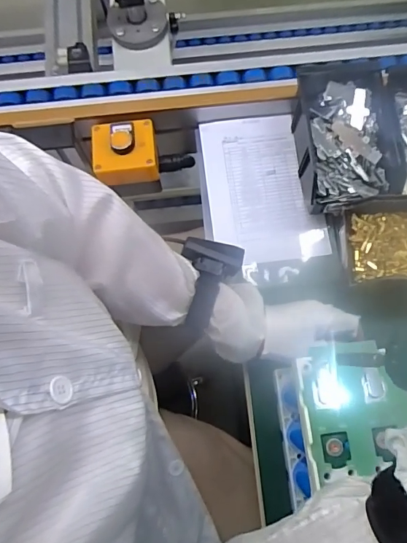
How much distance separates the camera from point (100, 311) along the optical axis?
35.0cm

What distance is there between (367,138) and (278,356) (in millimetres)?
289

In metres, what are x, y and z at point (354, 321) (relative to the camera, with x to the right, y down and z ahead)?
(0.163, 0.054, 0.440)

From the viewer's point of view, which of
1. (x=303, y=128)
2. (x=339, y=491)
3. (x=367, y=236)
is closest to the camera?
(x=339, y=491)

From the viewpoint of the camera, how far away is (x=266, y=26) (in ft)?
3.47

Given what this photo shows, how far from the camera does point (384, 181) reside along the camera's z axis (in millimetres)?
507

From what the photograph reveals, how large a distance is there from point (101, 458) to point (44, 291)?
13.0 centimetres

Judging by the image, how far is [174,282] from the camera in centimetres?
44.1

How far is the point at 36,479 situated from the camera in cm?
27.1

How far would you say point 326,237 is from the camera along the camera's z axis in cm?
53.7

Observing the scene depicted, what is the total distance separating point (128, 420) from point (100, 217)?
0.19 meters

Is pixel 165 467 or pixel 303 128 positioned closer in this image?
pixel 165 467

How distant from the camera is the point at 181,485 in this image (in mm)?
501

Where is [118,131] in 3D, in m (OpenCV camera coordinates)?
(-0.106, -0.175, 0.543)

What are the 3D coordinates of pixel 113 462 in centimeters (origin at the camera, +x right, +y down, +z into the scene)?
(-6.8, 14.5, 31.5)

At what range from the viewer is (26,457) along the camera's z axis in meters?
0.27

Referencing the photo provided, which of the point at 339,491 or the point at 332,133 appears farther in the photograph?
the point at 332,133

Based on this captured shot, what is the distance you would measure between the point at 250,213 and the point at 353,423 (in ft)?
0.99

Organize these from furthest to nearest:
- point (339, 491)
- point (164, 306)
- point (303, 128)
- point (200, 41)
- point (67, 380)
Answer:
point (200, 41), point (303, 128), point (164, 306), point (67, 380), point (339, 491)

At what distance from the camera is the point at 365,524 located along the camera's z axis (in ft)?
0.77

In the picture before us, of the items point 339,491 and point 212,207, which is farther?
point 212,207

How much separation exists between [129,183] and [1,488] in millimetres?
409

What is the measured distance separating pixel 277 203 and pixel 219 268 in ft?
0.46
